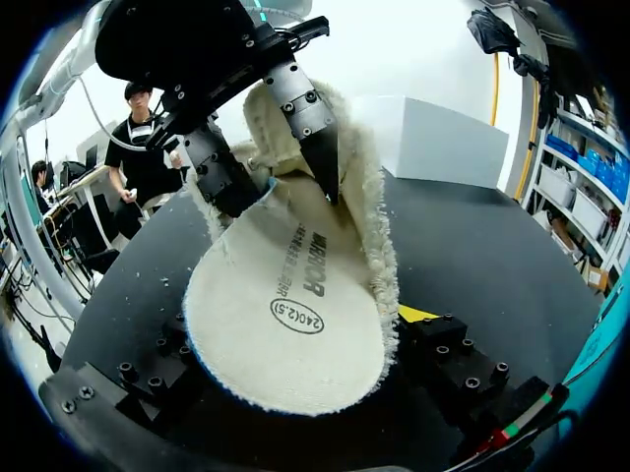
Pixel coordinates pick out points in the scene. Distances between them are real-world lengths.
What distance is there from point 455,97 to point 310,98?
166.9cm

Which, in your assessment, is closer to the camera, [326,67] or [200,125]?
[200,125]

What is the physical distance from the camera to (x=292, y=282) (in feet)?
0.26

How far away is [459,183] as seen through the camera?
33.8cm

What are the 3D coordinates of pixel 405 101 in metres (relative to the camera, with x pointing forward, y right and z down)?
(0.254, 0.137, -0.205)

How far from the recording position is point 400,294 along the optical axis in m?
0.14

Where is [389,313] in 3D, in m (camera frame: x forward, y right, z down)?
(0.079, 0.031, 0.033)

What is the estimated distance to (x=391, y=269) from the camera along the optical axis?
8.6 cm

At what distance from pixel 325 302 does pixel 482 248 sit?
0.674ft

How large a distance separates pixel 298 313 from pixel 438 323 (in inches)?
2.36

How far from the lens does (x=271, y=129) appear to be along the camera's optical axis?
119 millimetres

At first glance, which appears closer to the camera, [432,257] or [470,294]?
[470,294]

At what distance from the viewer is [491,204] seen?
0.901ft

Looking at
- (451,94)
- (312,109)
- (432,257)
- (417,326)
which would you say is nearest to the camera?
(417,326)

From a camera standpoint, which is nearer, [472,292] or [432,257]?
[472,292]

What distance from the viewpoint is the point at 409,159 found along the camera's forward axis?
313 millimetres

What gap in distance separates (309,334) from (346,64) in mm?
1448

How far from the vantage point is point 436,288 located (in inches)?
5.40

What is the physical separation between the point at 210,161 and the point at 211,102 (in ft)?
0.12

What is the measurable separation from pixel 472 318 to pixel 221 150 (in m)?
0.20

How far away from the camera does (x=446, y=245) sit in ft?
0.59

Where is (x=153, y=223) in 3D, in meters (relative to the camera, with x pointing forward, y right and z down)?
(0.208, -0.211, -0.013)

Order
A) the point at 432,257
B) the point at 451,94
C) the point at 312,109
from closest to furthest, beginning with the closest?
the point at 312,109 → the point at 432,257 → the point at 451,94
